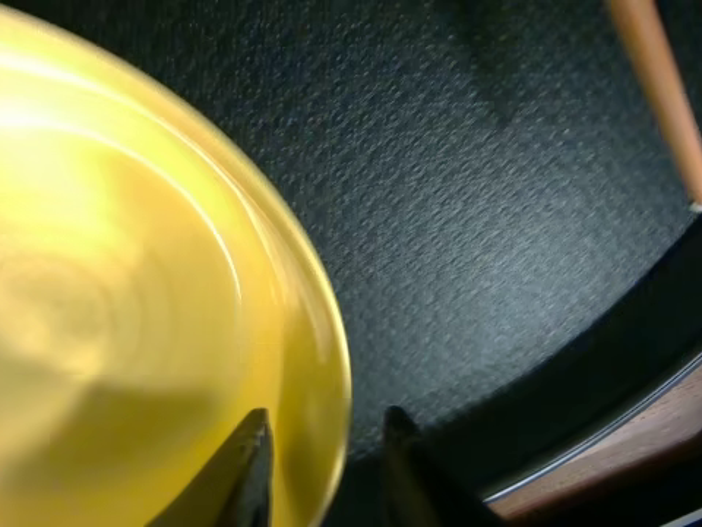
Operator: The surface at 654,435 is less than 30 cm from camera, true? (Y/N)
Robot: Y.
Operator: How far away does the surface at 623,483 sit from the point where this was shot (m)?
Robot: The depth is 0.199 m.
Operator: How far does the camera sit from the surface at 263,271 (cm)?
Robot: The depth is 10.6 cm.
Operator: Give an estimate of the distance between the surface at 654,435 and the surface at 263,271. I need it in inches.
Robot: The distance is about 7.0 in.
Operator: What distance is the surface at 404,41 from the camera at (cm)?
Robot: Estimated at 11.2 cm.
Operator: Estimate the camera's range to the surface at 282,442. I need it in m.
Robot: Estimated at 0.103 m.
